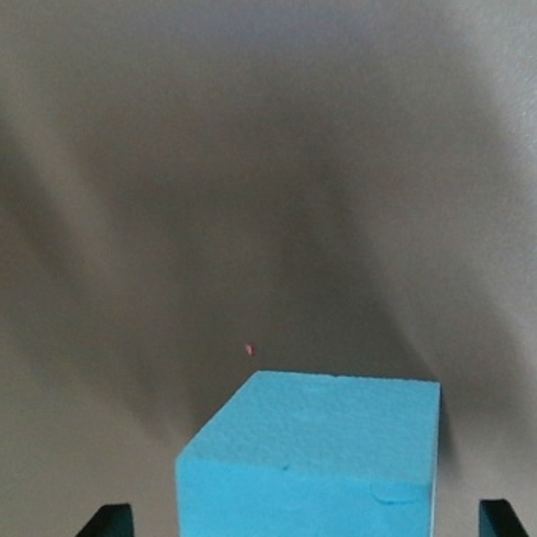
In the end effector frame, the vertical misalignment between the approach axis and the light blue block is 1.0 in up.
